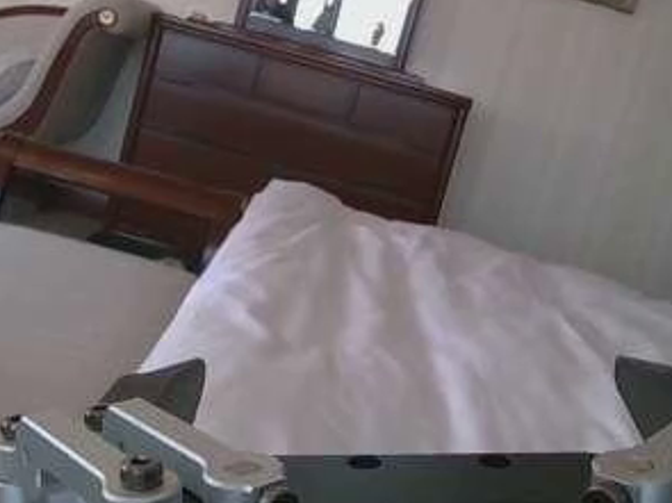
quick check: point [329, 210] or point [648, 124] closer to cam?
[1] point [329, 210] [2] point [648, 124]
1
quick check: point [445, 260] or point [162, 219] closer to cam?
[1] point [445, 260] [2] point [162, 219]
1
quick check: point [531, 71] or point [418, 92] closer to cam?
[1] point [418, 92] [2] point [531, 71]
1
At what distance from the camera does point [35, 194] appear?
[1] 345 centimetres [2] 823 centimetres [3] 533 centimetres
1
